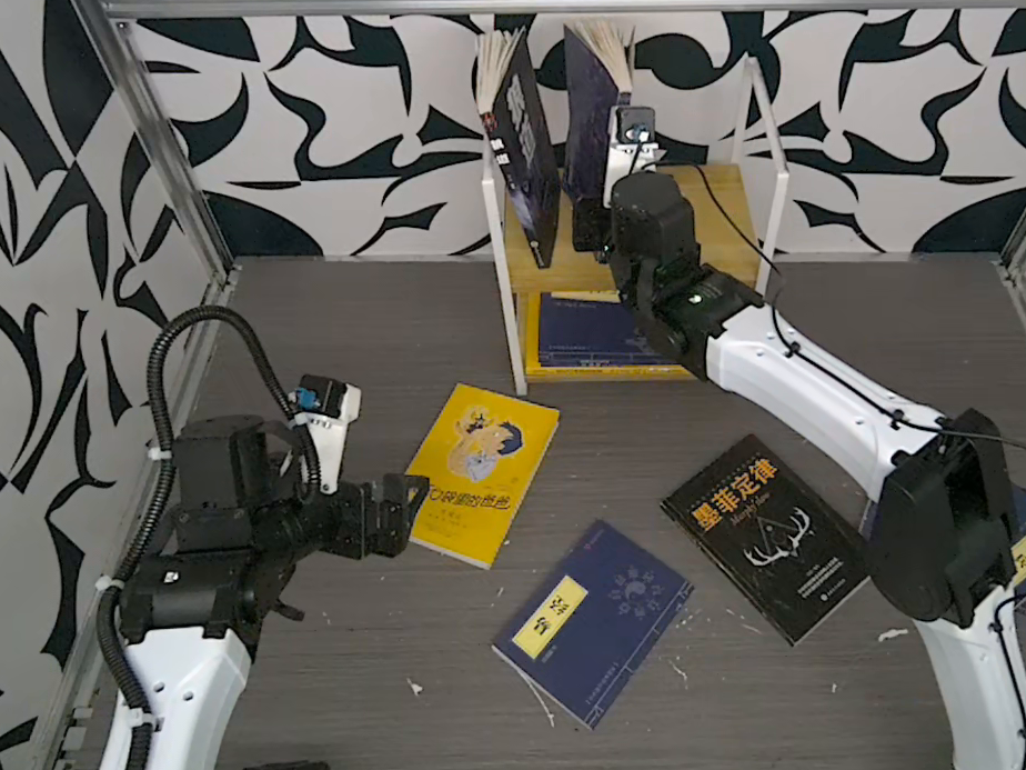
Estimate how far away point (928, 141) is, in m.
1.151
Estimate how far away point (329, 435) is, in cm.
69.8
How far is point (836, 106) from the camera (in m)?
1.109
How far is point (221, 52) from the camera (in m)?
1.048
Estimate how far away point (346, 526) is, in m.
0.690
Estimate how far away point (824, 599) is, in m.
0.899
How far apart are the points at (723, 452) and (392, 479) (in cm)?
44.9
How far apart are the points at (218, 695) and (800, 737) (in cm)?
56.9
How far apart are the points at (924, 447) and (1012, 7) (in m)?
0.699
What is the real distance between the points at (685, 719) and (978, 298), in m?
0.775
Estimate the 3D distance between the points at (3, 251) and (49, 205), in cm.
9.0
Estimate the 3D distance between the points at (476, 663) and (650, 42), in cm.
73.5
